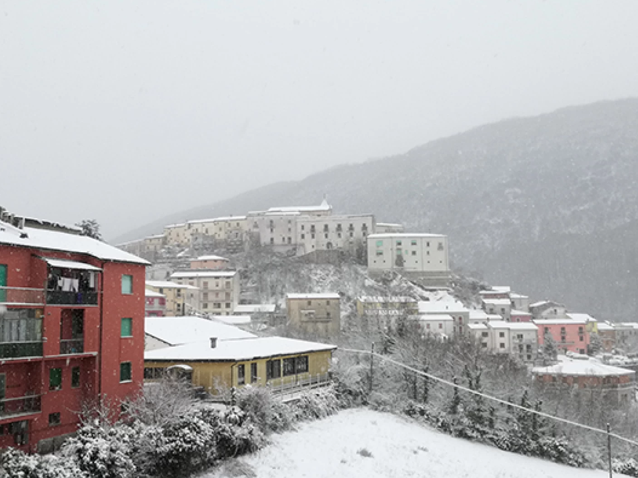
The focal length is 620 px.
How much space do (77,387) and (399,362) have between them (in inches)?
854

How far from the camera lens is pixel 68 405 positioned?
21983 millimetres

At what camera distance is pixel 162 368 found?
27588 mm

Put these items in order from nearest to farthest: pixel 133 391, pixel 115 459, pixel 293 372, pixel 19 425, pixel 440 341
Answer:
pixel 115 459 < pixel 19 425 < pixel 133 391 < pixel 293 372 < pixel 440 341

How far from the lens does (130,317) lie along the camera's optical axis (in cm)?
2502

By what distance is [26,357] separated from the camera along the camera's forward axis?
1972cm

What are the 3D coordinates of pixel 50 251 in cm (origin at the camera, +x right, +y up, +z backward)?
(-950, -46, -2169)

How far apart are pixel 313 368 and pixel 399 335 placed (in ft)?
38.9

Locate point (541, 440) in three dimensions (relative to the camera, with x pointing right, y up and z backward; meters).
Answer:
(11.76, -10.66, -33.21)

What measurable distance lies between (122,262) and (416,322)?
35333 millimetres

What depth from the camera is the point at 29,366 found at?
20.9m

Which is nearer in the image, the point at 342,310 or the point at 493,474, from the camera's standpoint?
the point at 493,474

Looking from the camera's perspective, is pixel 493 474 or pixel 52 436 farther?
pixel 493 474

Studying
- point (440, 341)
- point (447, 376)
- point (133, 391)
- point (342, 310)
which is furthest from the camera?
point (342, 310)

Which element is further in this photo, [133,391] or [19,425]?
[133,391]

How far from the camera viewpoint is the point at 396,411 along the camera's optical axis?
35223 mm

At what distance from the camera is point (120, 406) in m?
23.5

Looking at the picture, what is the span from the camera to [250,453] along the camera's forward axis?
23.2 m

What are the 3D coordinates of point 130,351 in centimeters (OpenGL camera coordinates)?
(-758, -452, -2473)

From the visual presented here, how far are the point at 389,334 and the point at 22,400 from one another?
91.8 feet

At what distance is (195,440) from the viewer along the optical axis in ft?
66.2

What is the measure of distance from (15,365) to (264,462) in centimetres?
939

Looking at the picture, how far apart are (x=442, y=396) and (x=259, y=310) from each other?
43.1m
